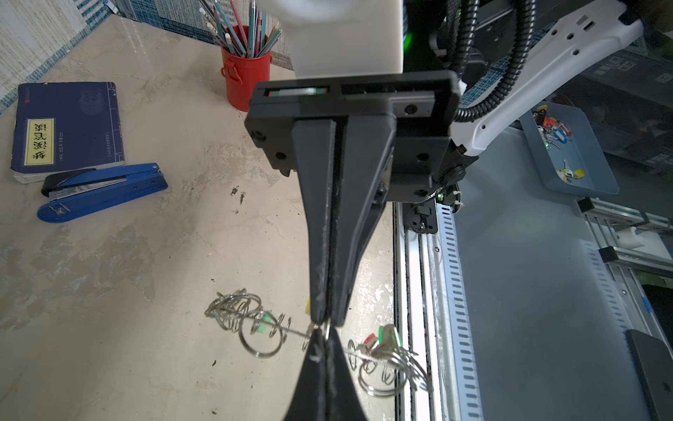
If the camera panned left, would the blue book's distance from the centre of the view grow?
no

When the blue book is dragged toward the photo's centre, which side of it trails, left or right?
left

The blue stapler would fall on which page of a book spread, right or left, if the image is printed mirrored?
right

